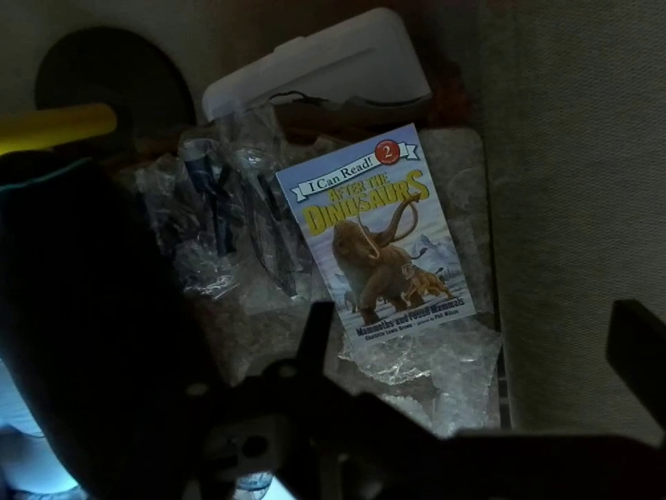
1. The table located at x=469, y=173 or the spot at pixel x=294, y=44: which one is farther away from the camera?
spot at pixel x=294, y=44
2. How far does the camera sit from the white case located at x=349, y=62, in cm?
89.8
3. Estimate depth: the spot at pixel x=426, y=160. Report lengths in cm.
52.1
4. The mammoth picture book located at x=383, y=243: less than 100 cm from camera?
Yes.
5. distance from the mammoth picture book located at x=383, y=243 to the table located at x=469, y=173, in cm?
12.0
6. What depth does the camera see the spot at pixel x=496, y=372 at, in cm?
60.9
